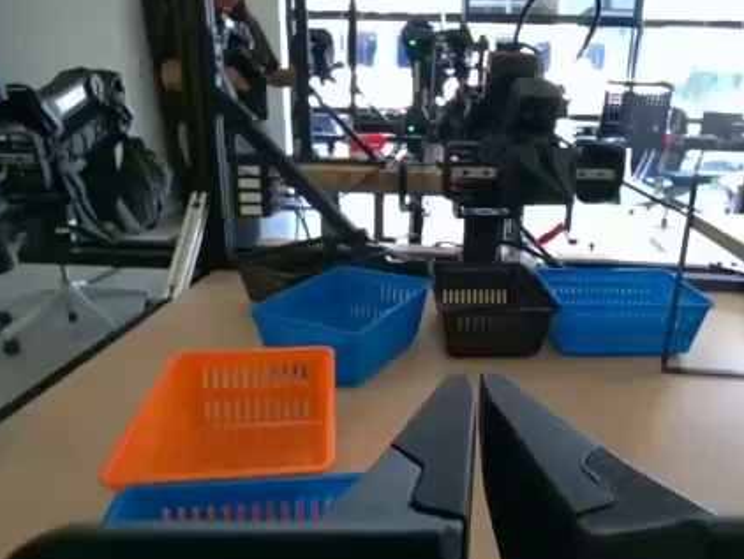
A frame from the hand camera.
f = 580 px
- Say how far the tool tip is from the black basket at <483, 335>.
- About 41.6 centimetres
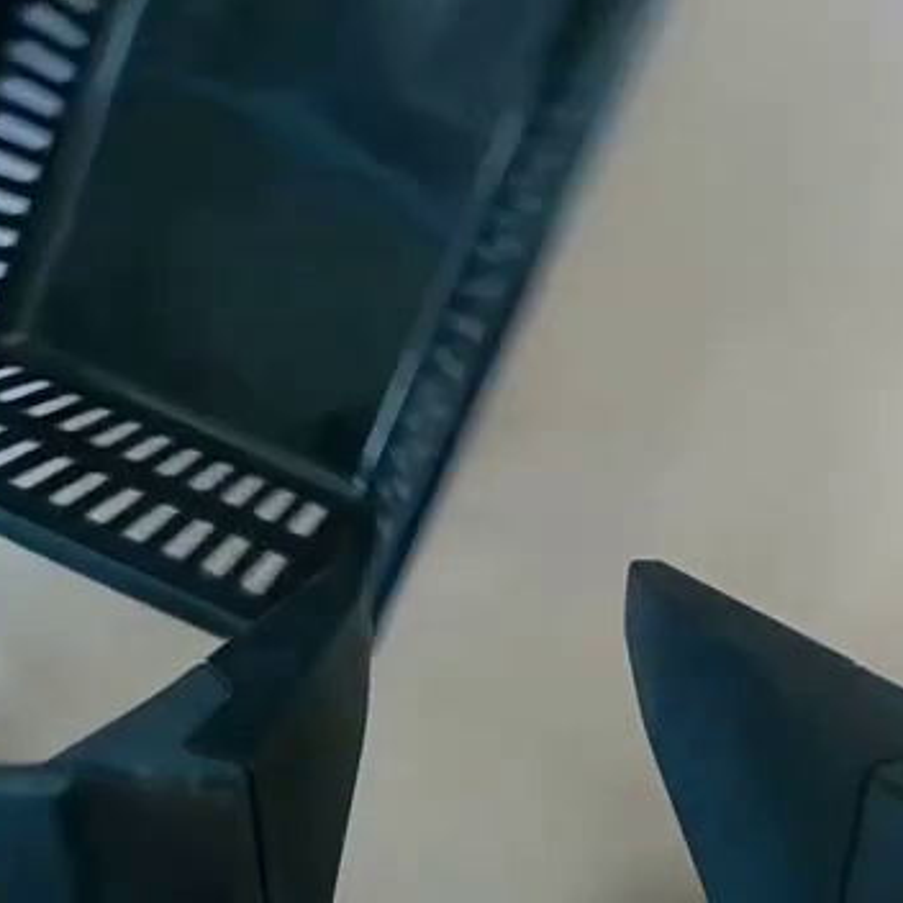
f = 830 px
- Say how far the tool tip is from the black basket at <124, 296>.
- About 12.1 centimetres
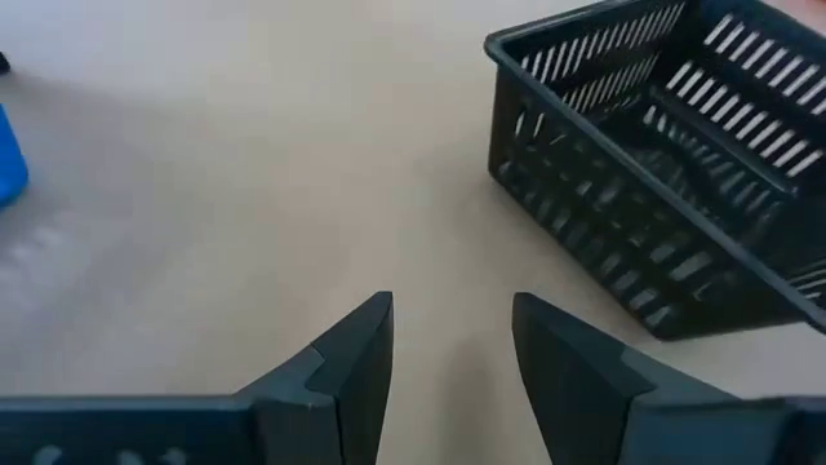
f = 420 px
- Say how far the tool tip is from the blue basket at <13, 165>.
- About 14.1 centimetres
